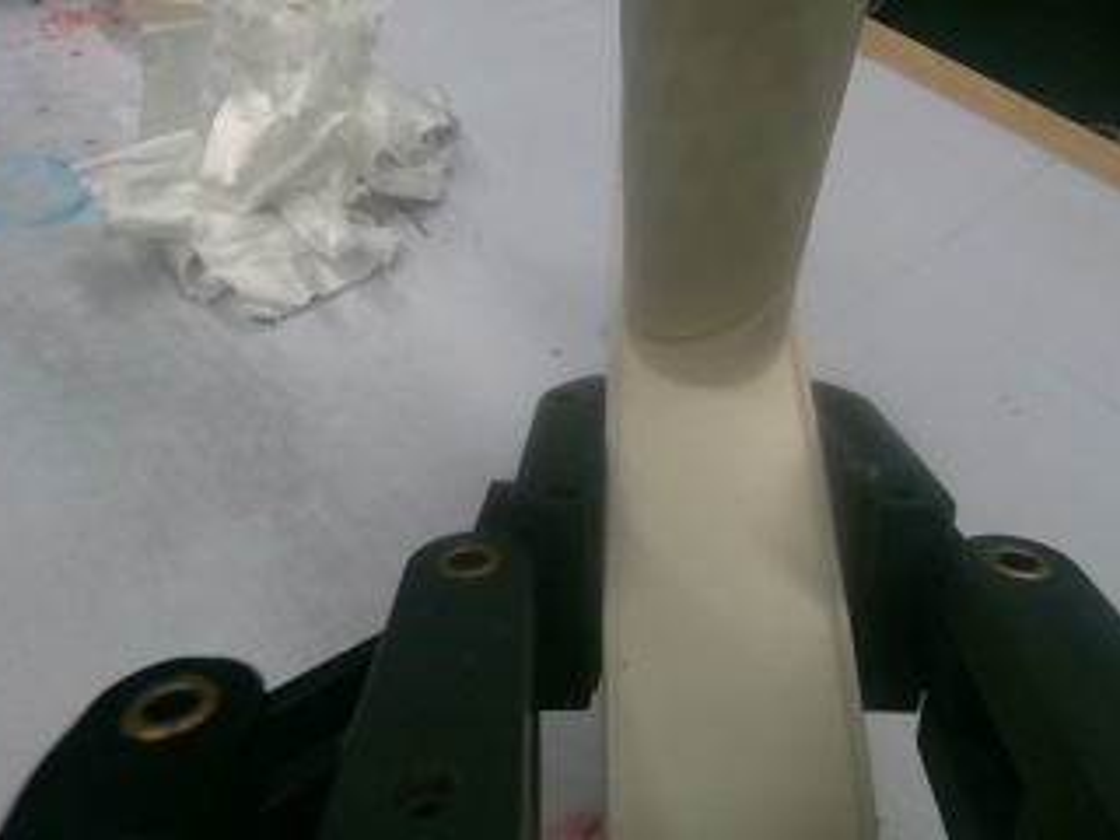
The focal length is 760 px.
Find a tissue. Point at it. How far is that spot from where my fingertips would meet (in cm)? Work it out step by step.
Where the fingertips would meet: pixel (695, 464), depth ≈ 11.2 cm
Tissue: pixel (285, 131), depth ≈ 22.5 cm
Forward = object depth - fingertip depth = 22.5 - 11.2 = 11.3 cm
Right of the fingertips ≈ -11.3 cm
Down from the fingertips ≈ -9.2 cm
Straight-line distance = sqrt(forward^2 + right^2 + down^2) = sqrt(11.3^2 + (-11.3)^2 + (-9.2)^2) = 18.4 cm
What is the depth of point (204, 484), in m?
0.197
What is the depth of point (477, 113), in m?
0.329
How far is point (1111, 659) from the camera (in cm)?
5.9
